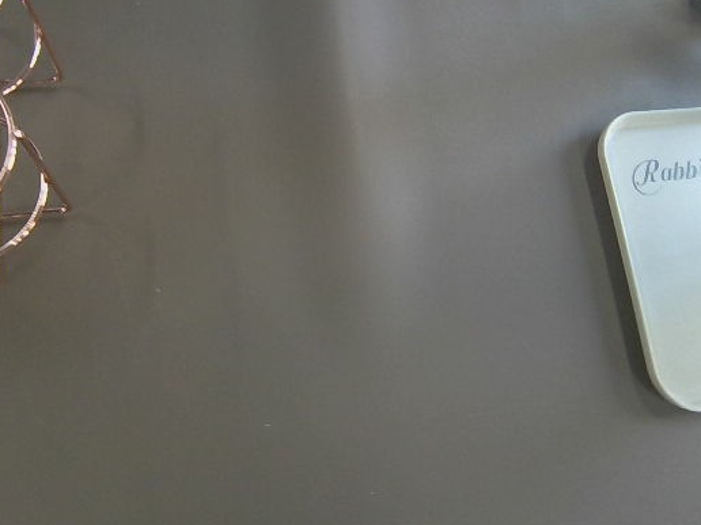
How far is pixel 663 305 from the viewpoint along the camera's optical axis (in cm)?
46.2

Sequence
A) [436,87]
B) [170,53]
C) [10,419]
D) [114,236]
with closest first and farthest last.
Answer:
[10,419], [114,236], [170,53], [436,87]

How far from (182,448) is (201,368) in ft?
0.155

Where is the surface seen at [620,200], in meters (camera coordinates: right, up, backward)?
(0.201, 0.047, -0.473)

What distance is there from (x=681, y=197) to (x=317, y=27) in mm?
303

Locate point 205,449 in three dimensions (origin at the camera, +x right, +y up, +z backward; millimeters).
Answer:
(-86, -111, -376)

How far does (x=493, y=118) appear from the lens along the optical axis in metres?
0.465

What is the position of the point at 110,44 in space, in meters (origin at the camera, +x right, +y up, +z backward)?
(-0.159, 0.146, -0.414)

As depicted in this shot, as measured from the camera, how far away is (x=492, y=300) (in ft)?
1.429

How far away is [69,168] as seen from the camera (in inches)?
15.44

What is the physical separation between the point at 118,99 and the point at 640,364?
400mm

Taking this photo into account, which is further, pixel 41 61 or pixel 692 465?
pixel 692 465

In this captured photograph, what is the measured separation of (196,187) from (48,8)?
0.512 ft

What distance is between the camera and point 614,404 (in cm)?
44.0

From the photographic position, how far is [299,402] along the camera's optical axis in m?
0.394

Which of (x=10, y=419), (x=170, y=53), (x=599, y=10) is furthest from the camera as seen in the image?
(x=599, y=10)

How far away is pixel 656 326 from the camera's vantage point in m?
0.458

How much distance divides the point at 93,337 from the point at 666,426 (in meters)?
0.385

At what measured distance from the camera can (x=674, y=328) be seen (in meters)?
0.461

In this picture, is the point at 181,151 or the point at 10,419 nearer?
the point at 10,419

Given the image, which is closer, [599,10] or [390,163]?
[390,163]

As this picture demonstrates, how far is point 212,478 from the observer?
1.227 ft

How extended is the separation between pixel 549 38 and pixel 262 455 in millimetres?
373
